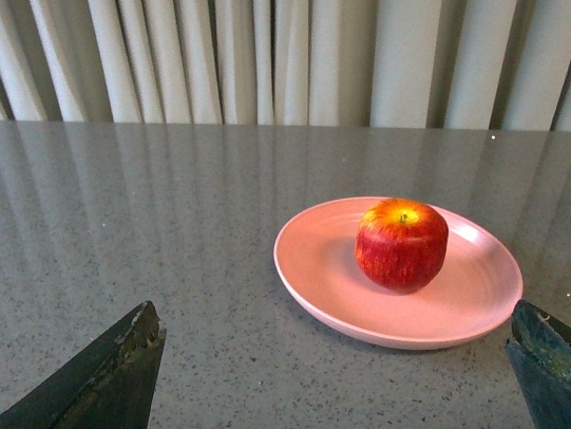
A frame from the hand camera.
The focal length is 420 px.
distance camera to the plate at pixel (321, 266): 0.37 metres
camera depth of pixel (111, 160): 0.61 metres
camera proximity pixel (160, 207) vs pixel (35, 381): pixel (35, 381)
pixel (253, 319) vs pixel (461, 131) nearer: pixel (253, 319)
viewer distance to pixel (117, 283): 0.36 metres
